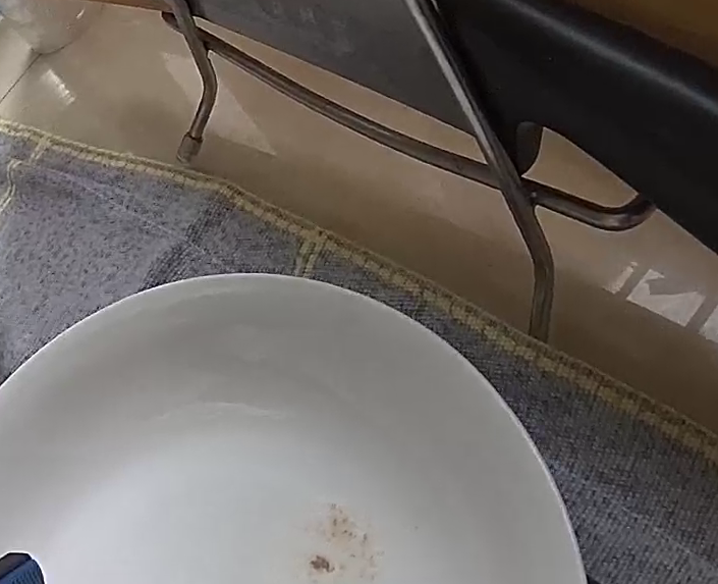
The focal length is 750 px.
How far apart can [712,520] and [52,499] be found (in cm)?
16.6

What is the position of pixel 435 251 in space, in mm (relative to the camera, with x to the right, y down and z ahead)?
(20, -11, 200)

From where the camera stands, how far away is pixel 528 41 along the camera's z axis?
116mm

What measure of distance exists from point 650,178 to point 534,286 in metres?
0.072

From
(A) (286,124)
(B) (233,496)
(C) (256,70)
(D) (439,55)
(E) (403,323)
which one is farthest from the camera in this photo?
(A) (286,124)

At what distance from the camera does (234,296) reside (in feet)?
0.566

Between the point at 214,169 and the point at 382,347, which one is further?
the point at 214,169

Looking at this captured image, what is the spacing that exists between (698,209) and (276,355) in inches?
3.91

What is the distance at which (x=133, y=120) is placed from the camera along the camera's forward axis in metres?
0.280

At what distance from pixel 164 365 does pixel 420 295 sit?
6.7 cm

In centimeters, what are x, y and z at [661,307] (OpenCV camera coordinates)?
(7.2, 0.2, 17.2)

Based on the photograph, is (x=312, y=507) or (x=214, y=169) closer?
(x=312, y=507)

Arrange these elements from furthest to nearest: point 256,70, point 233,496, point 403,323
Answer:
1. point 256,70
2. point 233,496
3. point 403,323

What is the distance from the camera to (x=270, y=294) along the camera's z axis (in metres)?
0.169

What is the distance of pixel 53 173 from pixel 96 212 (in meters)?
0.035

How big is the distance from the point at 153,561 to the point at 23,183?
0.176m

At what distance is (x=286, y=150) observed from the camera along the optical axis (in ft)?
0.782

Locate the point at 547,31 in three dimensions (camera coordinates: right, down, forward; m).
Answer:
(0.030, -0.042, 0.114)

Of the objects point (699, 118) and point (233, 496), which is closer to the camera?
point (699, 118)

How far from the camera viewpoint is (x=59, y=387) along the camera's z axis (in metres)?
0.187

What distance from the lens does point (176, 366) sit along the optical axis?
0.183 m

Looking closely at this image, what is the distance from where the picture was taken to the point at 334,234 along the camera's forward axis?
0.213m

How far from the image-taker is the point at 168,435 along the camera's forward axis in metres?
0.187
